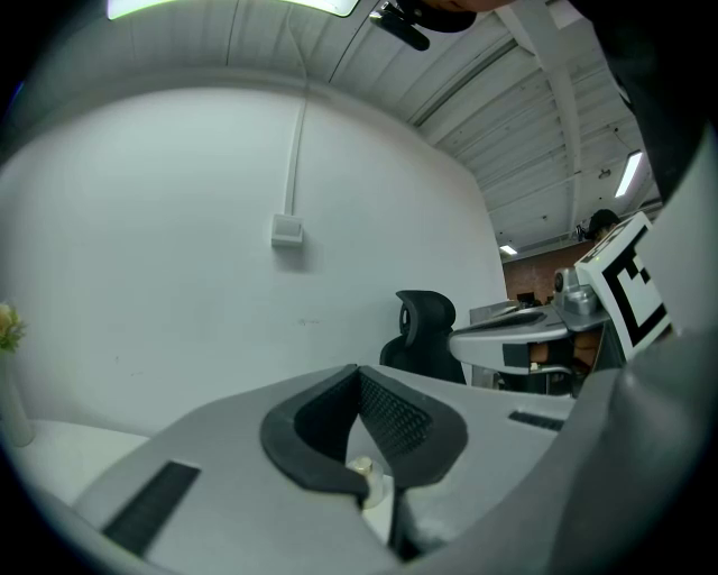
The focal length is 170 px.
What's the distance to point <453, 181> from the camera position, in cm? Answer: 128.2 cm from the camera.
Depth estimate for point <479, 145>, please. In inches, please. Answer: Looks like 53.6 in.
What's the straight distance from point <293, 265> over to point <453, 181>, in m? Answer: Straight line: 1.601 m.
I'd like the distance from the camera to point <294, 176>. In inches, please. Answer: Close to 20.4 in.
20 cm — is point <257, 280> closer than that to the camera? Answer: No.
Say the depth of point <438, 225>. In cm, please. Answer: 91.1 cm, roughly.
